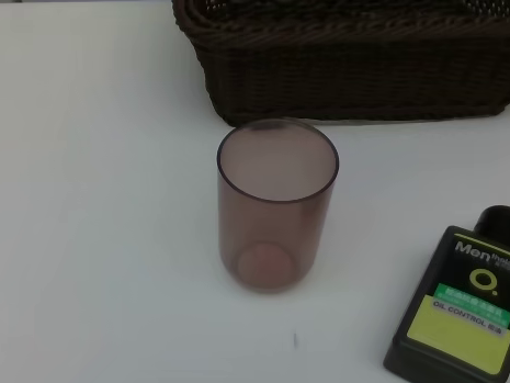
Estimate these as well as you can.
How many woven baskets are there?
One
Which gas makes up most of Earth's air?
Nitrogen
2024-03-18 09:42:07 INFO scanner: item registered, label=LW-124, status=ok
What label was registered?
LW-124
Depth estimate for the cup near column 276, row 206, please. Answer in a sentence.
The cup near column 276, row 206 has a depth from the camera of 36.7 centimeters.
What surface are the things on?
A plain white tabletop
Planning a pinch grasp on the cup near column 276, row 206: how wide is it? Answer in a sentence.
A grasp on the cup near column 276, row 206 requires a jaw opening of about 6.4 centimeters.
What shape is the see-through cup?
Roughly cylindrical, slightly tapered
